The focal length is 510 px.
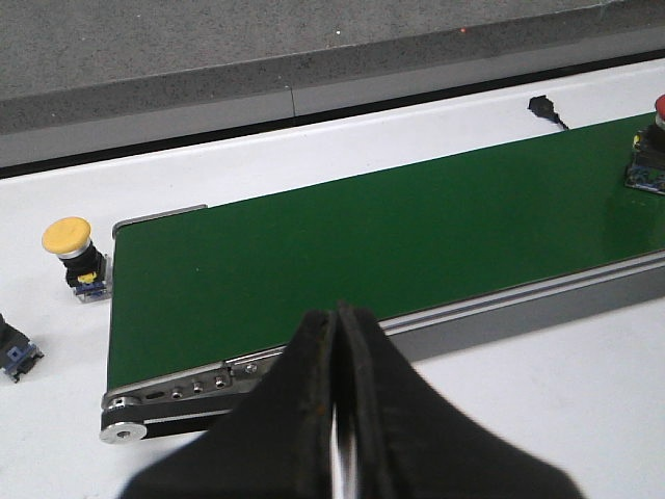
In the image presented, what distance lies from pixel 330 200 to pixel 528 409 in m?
0.222

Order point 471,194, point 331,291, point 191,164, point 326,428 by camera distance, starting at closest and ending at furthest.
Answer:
point 326,428, point 331,291, point 471,194, point 191,164

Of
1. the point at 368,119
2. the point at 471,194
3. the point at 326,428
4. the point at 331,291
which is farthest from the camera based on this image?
the point at 368,119

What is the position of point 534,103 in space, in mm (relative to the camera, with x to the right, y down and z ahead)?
(241, -150, 617)

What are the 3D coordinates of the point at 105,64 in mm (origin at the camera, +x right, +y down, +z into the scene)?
(-245, -176, 557)

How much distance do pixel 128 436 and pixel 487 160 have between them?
0.355m

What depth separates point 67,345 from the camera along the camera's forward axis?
1.432 feet

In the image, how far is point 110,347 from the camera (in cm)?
35.3

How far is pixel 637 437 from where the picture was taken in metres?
0.362

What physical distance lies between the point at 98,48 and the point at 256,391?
0.608 m

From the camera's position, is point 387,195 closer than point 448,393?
No

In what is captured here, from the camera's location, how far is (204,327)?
0.360 meters

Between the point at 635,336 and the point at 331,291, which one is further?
the point at 635,336

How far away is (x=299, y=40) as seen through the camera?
57.3 centimetres

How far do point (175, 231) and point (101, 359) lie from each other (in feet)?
0.399

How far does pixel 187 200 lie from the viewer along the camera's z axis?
548 mm

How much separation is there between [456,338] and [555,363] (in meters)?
0.079

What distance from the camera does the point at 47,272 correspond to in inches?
19.35

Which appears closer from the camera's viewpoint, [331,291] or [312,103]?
[331,291]

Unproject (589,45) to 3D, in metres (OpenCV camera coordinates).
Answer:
(0.316, -0.226, 0.638)

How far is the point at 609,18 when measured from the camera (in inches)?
23.79

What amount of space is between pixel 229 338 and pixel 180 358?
0.034 m

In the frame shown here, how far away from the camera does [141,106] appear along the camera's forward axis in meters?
0.562
